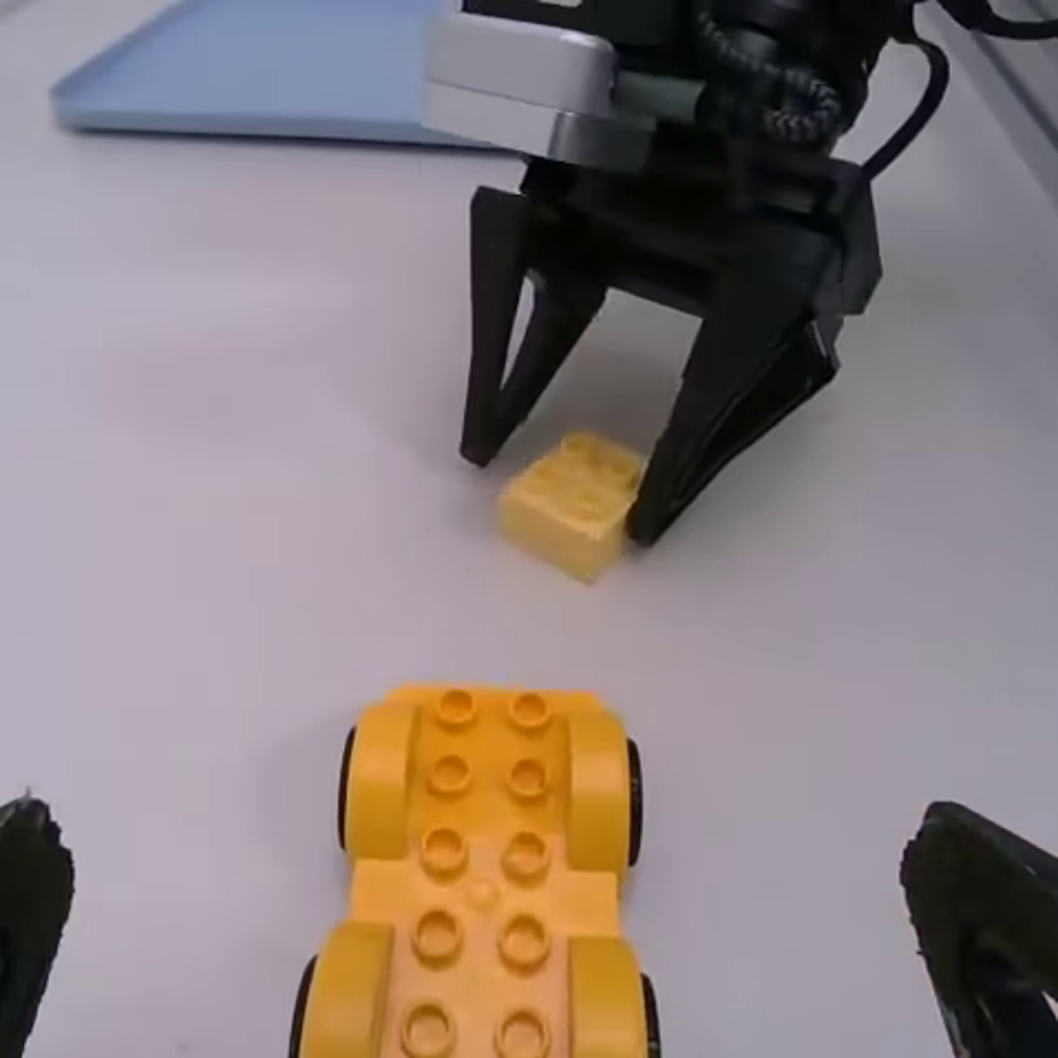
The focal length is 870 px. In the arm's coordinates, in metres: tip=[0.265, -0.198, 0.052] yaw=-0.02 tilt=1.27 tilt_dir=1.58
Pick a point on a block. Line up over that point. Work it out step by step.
Block: at (566, 509)
Where the gripper would land: (507, 1043)
Error right in the image ≈ 0.019 m
Error up in the image ≈ 0.135 m
Image right, in the arm's axes = (cos(yaw), sin(yaw)) = (cos(-0.02), sin(-0.02)) = (1.000, -0.020)
Image up, in the arm's axes = (-sin(yaw), cos(yaw)) = (0.020, 1.000)
Move = error right × image right + error up × image up = 0.019 × (1.000, -0.020) + 0.135 × (0.020, 1.000) = (0.022, 0.135) m
New position = tip + move = (0.265, -0.198) + (0.022, 0.135) = (0.287, -0.063) m
Distance to move = √(0.022² + 0.135²) = 0.137 m
Lined up before the move (within 0.02 m)? 0.137 ≥ 0.02, so no
